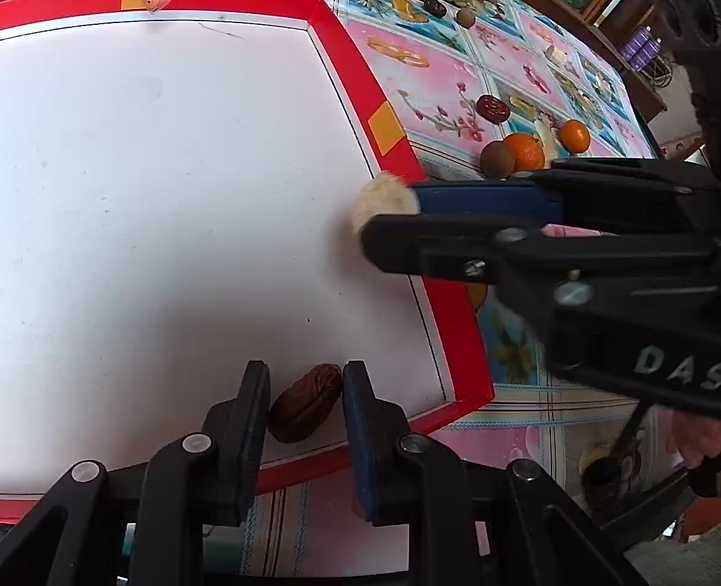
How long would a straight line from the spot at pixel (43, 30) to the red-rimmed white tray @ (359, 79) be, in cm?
around 20.5 centimetres
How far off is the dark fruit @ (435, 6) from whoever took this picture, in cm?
around 30.8 centimetres
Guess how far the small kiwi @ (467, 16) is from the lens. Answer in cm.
around 32.2 centimetres
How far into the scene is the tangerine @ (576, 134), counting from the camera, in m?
around 0.287 metres
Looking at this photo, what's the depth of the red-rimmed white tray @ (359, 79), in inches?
around 7.2 inches
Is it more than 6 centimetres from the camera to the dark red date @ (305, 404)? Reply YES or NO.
YES
